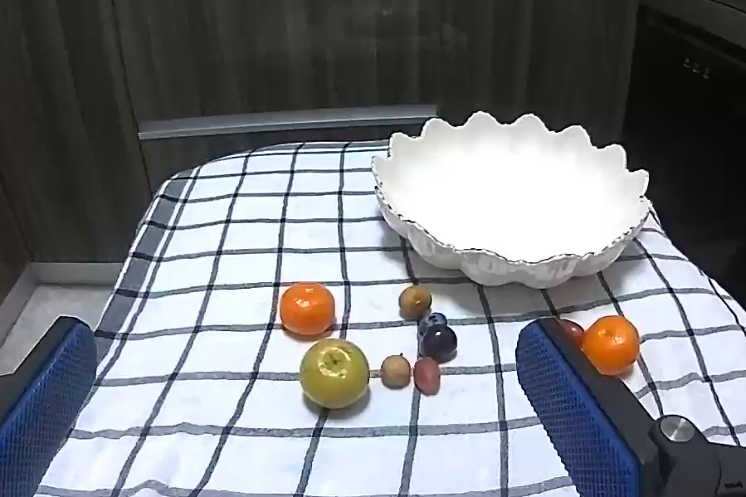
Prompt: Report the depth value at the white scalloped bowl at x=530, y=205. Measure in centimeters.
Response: 51.6 centimeters

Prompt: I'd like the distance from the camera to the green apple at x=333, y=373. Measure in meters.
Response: 0.309 meters

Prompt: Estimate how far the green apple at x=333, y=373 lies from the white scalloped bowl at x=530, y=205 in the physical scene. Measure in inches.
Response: 12.7 inches

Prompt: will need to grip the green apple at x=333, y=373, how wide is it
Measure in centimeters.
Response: 4.5 centimeters

